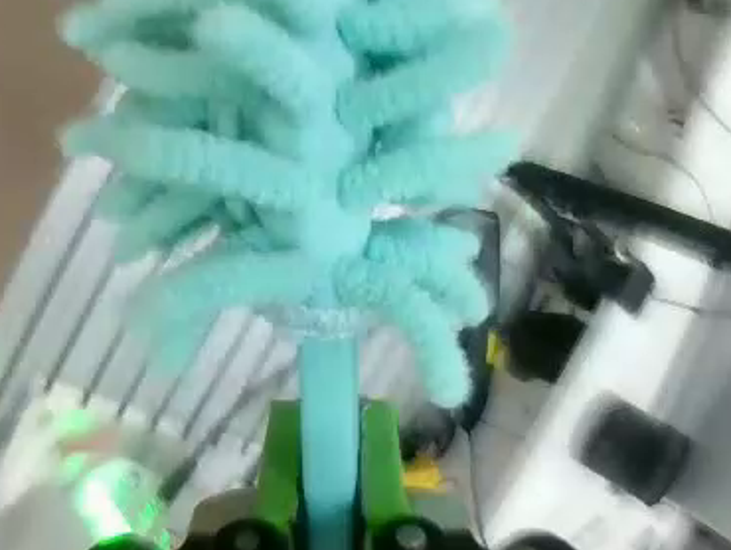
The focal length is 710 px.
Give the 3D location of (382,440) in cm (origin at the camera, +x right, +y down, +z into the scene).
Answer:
(0.3, 3.0, 12.7)

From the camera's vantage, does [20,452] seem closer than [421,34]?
No

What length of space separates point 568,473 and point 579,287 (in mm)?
173

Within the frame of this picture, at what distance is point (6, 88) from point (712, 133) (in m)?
0.610

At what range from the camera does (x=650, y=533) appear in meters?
0.786

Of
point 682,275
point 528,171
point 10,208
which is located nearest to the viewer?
point 10,208

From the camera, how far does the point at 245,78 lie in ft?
0.302

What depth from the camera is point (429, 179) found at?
104mm

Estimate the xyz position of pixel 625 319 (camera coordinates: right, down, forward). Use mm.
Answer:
(234, 39, 611)

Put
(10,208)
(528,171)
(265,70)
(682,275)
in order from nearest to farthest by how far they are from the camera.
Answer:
1. (265,70)
2. (10,208)
3. (528,171)
4. (682,275)

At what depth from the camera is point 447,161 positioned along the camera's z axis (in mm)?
105

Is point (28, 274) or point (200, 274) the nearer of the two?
point (200, 274)

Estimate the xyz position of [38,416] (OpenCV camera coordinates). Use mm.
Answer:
(-147, 64, 295)

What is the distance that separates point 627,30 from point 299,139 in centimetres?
64.5

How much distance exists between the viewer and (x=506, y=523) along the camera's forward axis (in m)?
0.584

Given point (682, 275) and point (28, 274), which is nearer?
point (28, 274)

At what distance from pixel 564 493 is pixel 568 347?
14.6 centimetres

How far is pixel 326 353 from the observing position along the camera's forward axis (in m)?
0.116

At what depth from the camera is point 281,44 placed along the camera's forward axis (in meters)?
0.089

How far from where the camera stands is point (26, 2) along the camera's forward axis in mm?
242

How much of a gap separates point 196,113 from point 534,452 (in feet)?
1.780

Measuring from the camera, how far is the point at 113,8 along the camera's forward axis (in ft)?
0.318

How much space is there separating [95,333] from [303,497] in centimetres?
21.7
